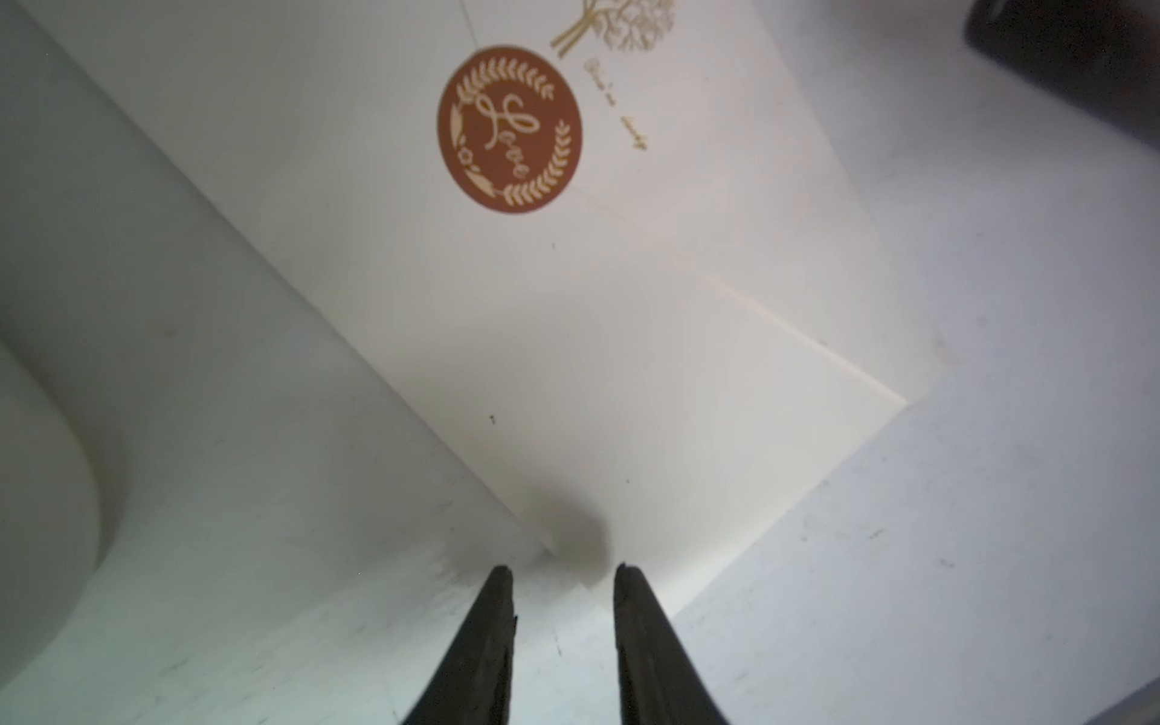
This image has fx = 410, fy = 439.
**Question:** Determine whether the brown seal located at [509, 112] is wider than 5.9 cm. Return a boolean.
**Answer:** false

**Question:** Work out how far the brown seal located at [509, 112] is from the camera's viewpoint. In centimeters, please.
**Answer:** around 8.5 cm

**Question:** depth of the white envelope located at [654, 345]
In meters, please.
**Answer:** around 0.097 m

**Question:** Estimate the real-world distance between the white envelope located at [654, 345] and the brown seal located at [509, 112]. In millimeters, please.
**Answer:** around 57 mm

